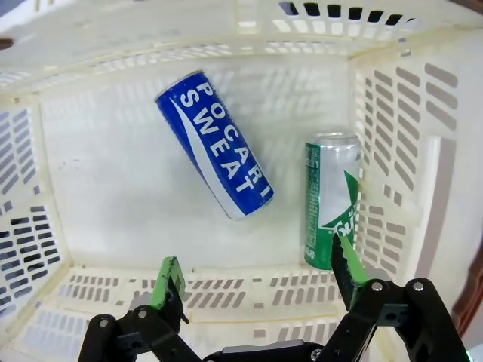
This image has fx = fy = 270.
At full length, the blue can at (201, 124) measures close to 12.8 cm.
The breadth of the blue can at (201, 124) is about 4.8 cm.
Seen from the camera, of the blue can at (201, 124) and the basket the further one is the basket.
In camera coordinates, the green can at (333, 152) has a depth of 22.8 cm.
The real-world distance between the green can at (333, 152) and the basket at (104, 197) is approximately 25.2 cm.
